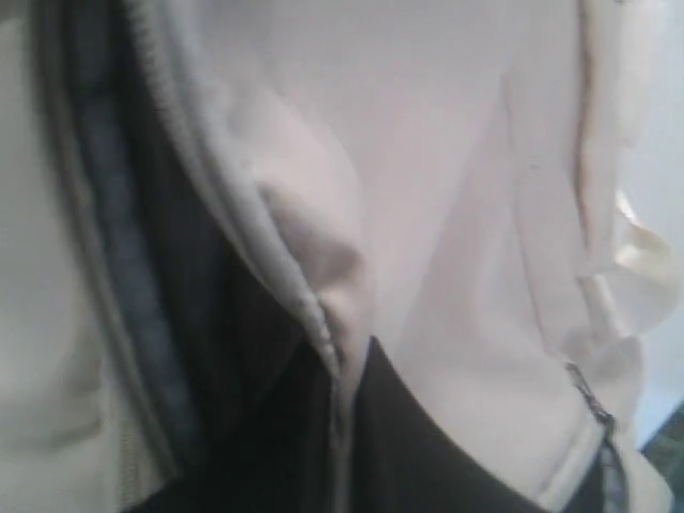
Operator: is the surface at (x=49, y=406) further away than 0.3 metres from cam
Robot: no
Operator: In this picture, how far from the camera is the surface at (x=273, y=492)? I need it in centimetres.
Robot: 6.1
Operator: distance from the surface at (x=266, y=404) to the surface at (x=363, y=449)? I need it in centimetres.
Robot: 1.7
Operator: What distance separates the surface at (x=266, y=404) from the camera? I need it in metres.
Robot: 0.085
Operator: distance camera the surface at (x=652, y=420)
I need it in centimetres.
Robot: 53.1
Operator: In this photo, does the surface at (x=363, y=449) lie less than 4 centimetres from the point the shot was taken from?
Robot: no
